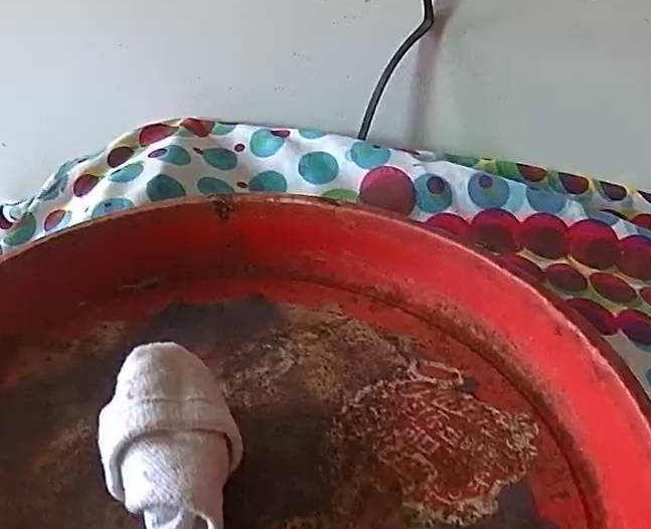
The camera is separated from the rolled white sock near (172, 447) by 18.8 cm.
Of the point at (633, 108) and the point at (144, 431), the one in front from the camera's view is the point at (144, 431).
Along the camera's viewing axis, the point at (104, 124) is 44.7 cm out.
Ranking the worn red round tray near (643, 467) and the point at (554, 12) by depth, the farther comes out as the point at (554, 12).
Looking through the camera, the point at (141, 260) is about 31.1 cm away.
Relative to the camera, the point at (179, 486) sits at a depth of 17.7 cm.
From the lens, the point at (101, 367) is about 26.3 cm away.
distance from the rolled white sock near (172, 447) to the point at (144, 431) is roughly 1.1 cm
